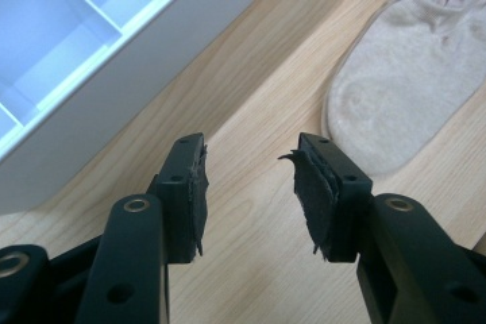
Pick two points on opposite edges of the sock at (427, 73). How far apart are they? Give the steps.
Physical size ≈ 8.5 cm
Edge pixels: (372, 23), (461, 105)
Size in pixels = sqrt((461 - 372)^2 + (105 - 23)^2) = 121 px
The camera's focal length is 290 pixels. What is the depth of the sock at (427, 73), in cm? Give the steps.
Distance from the camera = focal length * physical size / size in pixels = 290 * 8.5 / 121 = 20.4 cm
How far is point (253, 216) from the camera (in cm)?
18.5
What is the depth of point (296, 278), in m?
0.18
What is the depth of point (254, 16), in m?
0.20
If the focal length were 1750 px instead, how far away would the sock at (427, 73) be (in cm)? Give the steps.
Distance from the camera = focal length * physical size / size in pixels = 1750 * 8.5 / 121 = 122.9 cm
